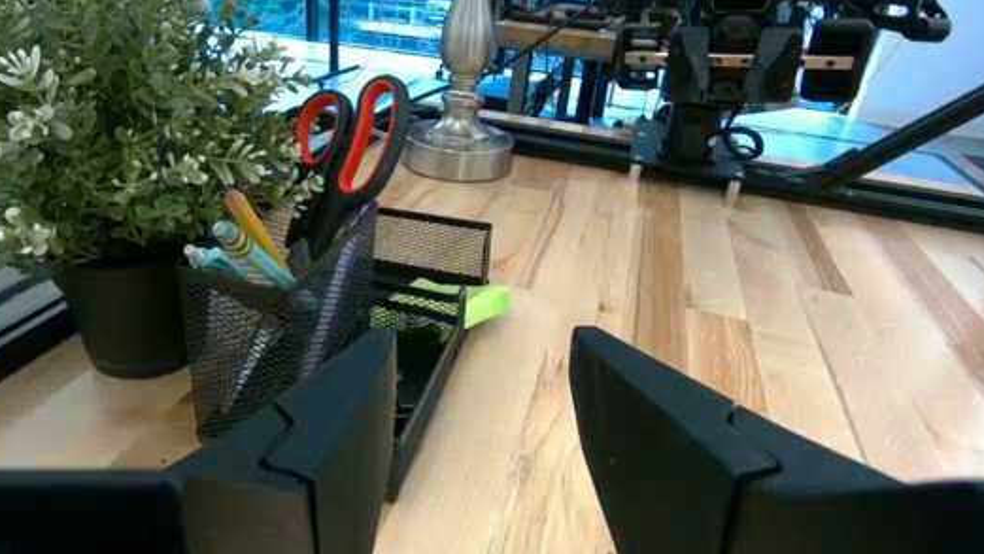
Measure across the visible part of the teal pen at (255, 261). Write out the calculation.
Physical size ≈ 3.9 cm
Opposite edges: (216, 226), (287, 289)
Apparent size = √((287 − 216)² + (289 − 226)²) = 95 px
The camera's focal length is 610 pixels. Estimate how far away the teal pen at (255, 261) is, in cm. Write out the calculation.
Distance = focal length × physical size ÷ apparent size = 610 × 3.9 ÷ 95 = 25.0 cm
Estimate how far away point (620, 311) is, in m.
0.441
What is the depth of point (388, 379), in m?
0.091
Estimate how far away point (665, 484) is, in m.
0.072
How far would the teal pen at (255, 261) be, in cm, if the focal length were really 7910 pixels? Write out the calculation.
Distance = focal length × physical size ÷ apparent size = 7910 × 3.9 ÷ 95 = 324.7 cm
